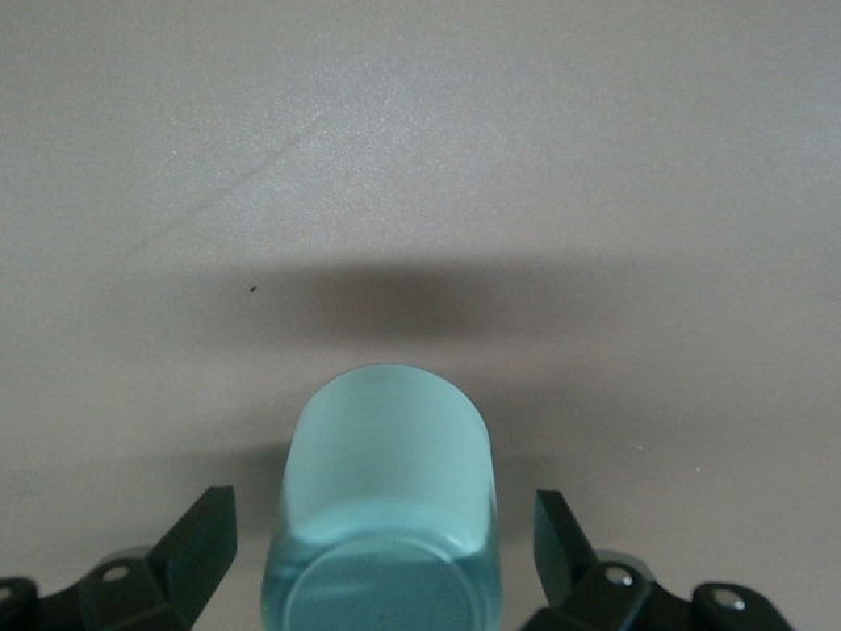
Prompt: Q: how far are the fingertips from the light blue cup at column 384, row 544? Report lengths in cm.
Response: about 5.5 centimetres

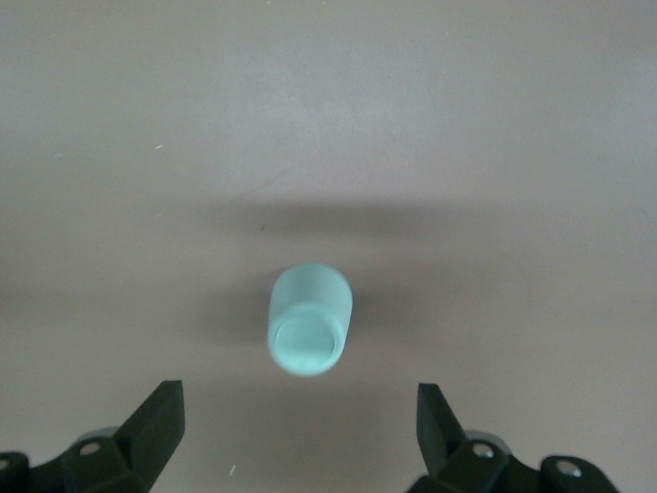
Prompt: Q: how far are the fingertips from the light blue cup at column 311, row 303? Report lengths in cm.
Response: about 13.1 centimetres

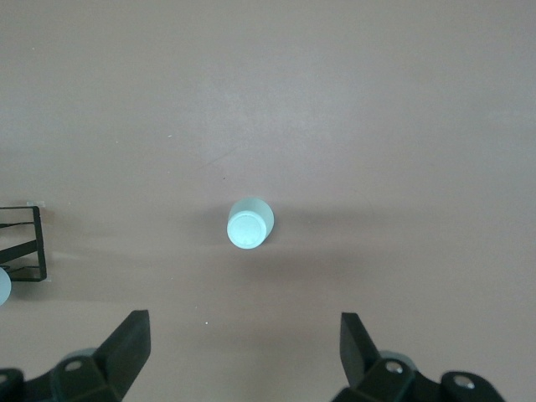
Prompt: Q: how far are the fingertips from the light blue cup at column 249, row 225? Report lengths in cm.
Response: about 29.9 centimetres

